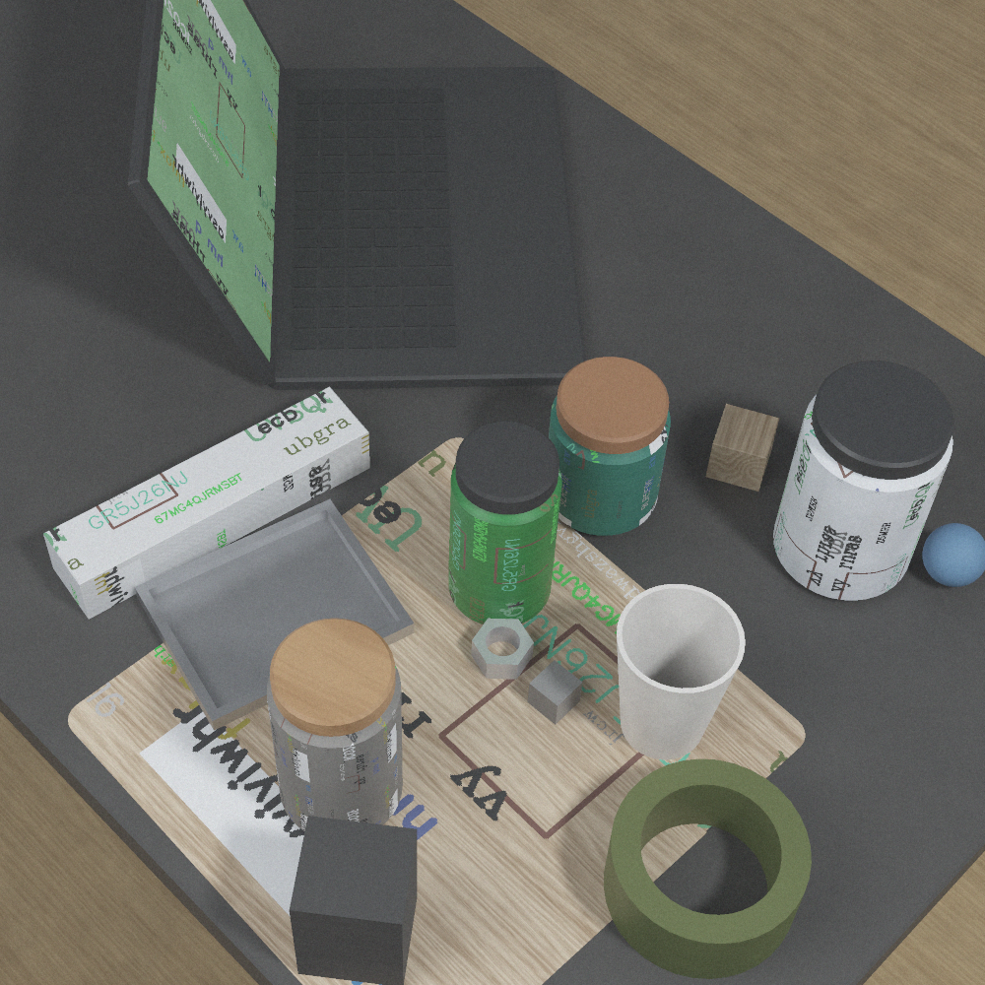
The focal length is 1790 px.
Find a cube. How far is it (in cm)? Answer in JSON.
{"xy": [555, 691], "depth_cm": 104.5}
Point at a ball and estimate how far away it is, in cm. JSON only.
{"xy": [954, 555], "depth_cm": 109.7}
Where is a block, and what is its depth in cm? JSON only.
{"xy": [355, 900], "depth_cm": 89.8}
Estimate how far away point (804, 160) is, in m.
2.598
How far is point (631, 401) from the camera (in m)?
1.079
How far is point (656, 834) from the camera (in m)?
1.015
